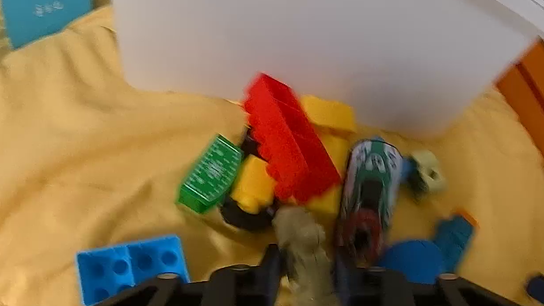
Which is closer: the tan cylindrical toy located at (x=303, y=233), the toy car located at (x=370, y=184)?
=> The tan cylindrical toy is closer.
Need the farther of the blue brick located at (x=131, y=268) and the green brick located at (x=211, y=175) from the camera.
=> That would be the green brick.
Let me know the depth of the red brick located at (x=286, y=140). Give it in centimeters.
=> 14.9 centimeters from the camera.
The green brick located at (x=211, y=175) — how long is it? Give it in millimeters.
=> Somewhere around 40 millimeters.
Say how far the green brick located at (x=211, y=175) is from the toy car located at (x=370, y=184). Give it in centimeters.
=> 8.1 centimeters
